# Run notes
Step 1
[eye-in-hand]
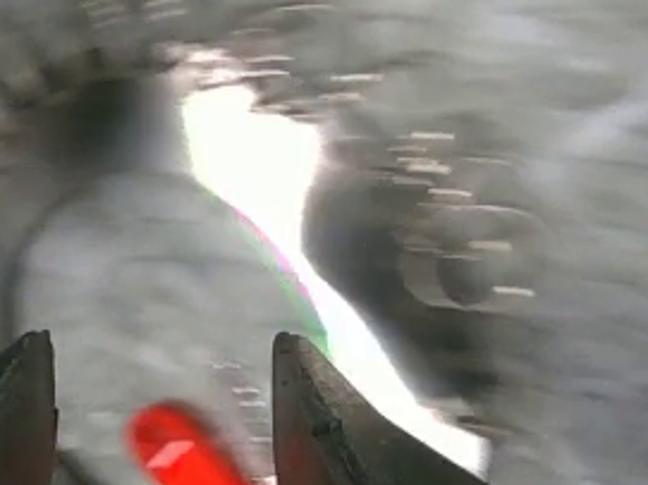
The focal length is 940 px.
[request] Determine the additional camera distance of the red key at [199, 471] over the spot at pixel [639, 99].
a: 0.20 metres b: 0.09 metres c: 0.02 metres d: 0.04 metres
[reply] d
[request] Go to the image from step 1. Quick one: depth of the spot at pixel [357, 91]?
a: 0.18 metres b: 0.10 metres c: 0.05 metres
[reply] a
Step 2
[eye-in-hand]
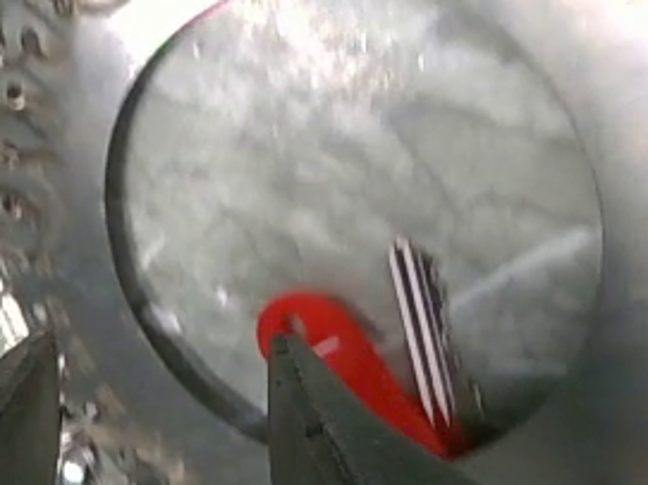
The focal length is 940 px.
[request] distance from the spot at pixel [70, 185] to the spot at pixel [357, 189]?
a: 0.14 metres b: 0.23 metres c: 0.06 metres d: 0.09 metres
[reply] c
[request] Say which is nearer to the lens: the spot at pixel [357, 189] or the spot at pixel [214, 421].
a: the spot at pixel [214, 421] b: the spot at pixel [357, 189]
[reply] b
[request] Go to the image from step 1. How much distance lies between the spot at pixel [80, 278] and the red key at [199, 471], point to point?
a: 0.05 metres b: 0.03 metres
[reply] a
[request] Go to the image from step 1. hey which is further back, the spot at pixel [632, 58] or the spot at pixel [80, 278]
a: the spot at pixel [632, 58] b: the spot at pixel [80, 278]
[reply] b
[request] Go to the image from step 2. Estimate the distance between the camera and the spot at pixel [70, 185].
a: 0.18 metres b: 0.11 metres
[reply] a
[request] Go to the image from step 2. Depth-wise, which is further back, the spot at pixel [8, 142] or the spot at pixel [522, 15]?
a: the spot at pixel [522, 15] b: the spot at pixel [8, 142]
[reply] b
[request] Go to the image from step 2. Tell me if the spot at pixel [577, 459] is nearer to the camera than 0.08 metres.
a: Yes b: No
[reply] b
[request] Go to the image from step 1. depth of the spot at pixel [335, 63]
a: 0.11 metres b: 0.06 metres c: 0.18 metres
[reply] c
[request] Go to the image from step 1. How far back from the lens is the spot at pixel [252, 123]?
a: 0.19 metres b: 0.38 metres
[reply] a
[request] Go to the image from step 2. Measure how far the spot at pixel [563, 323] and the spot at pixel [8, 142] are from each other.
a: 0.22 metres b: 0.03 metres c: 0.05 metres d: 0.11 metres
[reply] d
